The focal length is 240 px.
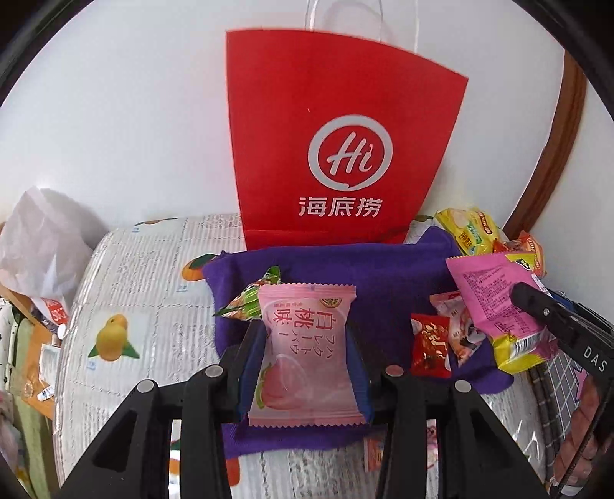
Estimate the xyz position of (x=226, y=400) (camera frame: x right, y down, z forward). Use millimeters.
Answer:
(-25, 44, 66)

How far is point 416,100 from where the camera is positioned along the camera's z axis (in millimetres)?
158

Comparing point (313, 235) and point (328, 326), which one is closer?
point (328, 326)

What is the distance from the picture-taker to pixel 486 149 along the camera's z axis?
1.041ft

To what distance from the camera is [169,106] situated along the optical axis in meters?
0.22

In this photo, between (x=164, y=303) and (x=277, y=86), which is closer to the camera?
(x=277, y=86)

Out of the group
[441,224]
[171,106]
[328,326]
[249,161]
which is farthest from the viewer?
[441,224]

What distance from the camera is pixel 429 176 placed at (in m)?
0.23

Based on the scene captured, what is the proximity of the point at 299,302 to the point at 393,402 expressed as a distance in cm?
6.7

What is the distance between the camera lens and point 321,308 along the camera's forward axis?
114 millimetres

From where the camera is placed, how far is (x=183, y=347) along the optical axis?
0.23 m

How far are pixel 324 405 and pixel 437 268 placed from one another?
0.29 m

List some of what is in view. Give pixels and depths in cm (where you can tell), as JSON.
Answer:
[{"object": "red paper bag", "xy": [342, 146], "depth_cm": 19.5}, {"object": "panda-print packet", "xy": [459, 330], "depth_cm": 23.3}, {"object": "small red candy", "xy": [430, 346], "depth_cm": 22.4}, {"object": "white plastic bag", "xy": [38, 246]}, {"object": "green wrapped candy", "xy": [251, 299], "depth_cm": 20.2}, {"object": "pale pink packet", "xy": [305, 353], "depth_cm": 10.4}]

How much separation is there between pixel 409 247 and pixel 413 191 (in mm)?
86

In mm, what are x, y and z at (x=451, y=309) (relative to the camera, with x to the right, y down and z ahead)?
(182, 52, 246)

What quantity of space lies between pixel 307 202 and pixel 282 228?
0.05 m

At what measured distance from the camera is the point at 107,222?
33.4cm

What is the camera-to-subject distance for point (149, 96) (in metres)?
0.20
